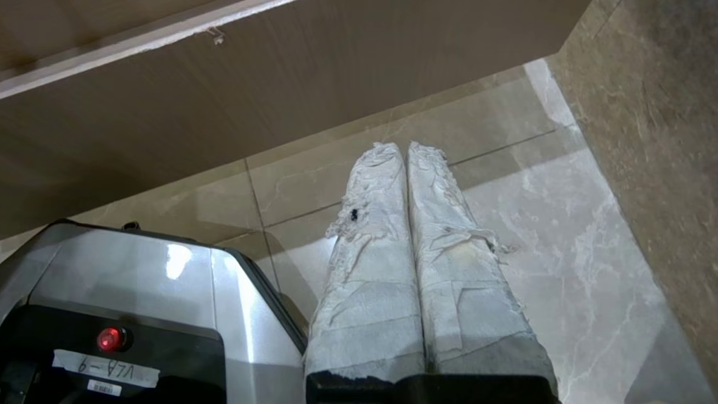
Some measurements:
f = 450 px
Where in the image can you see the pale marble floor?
[580, 268]
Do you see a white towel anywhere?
no
